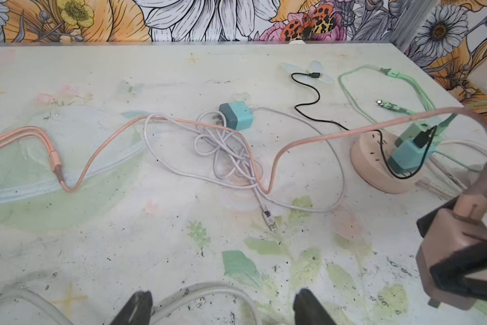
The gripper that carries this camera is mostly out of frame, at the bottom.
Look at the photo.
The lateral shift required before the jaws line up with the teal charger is 1.0 inches right.
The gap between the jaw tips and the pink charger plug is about 6.6 inches.
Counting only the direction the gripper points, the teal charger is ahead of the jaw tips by 13.2 inches.
